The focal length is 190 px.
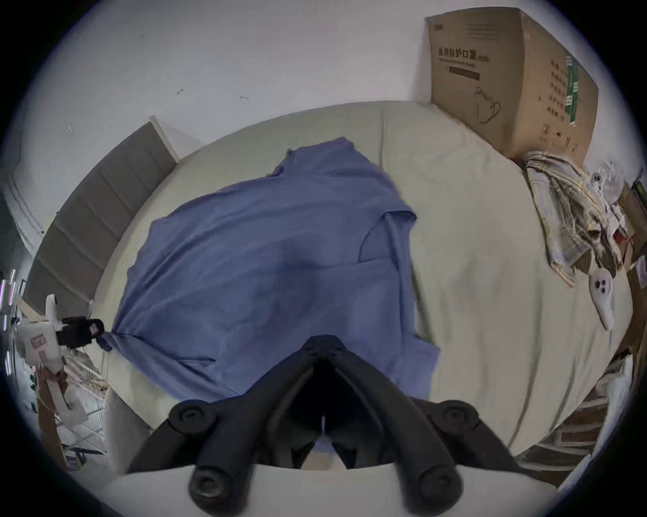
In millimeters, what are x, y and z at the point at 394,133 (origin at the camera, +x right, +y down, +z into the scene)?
(195, -344, 427)

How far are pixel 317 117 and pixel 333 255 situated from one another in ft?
2.208

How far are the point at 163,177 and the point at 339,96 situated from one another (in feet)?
3.409

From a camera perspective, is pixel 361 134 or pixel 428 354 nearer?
pixel 428 354

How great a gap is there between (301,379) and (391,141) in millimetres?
507

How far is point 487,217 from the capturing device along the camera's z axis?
0.752 ft

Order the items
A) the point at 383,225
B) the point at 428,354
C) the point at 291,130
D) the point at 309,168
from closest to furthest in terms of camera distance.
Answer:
the point at 428,354 < the point at 383,225 < the point at 309,168 < the point at 291,130

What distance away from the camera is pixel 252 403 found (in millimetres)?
51

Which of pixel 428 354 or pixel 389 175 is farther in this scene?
pixel 389 175

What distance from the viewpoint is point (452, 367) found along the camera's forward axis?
0.143 meters

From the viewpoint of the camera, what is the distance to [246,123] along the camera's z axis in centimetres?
79.5

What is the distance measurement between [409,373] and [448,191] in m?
0.291

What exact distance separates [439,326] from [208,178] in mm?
673

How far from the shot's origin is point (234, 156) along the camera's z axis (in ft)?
1.804

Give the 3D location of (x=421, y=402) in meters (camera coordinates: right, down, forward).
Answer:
(0.038, 0.055, 0.054)

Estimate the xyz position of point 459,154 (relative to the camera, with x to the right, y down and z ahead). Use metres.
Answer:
(0.324, -0.248, 0.335)

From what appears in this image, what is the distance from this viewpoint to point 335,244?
245mm

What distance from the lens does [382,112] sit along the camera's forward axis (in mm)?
557

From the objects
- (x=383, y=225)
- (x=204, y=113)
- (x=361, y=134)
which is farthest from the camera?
(x=204, y=113)

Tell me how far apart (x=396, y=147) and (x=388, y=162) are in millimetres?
81

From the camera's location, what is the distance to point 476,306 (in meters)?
0.170

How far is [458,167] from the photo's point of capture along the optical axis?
1.008 ft
